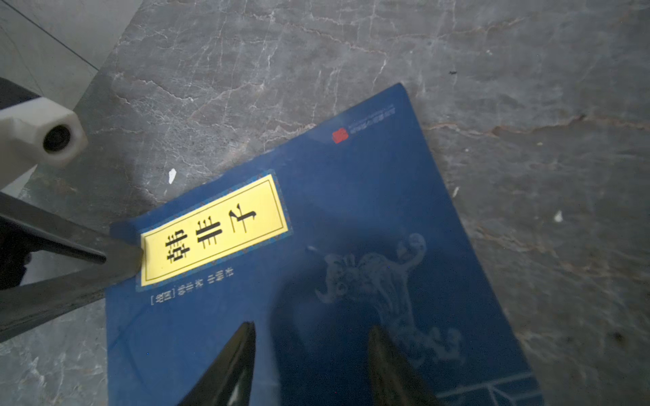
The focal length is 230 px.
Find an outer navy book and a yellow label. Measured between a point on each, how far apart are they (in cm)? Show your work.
Outer navy book: pixel (369, 258), depth: about 10.8 cm
Yellow label: pixel (242, 219), depth: about 13.2 cm
Difference in the image plane: about 6.9 cm
Depth difference = 13.2 - 10.8 = 2.4 cm
Straight-line distance = sqrt(difference in the image plane^2 + depth difference^2) = sqrt(6.9^2 + 2.4^2) = 7.3 cm
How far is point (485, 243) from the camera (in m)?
0.10
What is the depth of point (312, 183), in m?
0.13
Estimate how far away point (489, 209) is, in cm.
10.5
